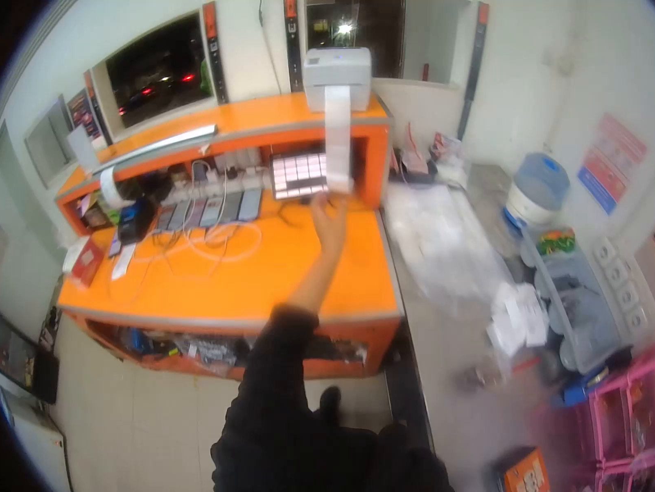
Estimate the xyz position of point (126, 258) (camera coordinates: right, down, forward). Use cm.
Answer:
(-79.0, 4.4, 74.6)

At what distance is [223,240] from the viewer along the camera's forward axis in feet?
2.502

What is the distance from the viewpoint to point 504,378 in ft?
1.208

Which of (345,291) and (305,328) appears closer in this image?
(305,328)

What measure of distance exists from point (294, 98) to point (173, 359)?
5.047 ft

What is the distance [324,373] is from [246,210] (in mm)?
882

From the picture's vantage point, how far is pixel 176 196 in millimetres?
913

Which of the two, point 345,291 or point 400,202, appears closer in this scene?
point 345,291

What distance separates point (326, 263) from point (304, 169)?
1.476 feet

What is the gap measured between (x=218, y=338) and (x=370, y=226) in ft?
3.247

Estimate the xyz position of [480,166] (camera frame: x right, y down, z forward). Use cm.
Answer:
(64.0, -34.2, 88.2)

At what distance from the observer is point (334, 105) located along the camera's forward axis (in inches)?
22.11

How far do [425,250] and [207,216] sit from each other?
745mm

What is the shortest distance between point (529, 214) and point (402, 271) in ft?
1.734

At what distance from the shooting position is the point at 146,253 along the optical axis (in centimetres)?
75.0

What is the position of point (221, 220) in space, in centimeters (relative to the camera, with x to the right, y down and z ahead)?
(-37.1, -8.7, 81.8)

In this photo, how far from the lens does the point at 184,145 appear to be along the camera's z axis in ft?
1.998

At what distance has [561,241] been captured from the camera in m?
0.544

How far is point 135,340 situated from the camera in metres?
1.210

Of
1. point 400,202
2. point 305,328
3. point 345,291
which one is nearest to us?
point 305,328

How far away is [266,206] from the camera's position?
33.62 inches

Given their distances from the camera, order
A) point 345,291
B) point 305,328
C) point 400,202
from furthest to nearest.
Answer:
point 400,202 > point 345,291 > point 305,328
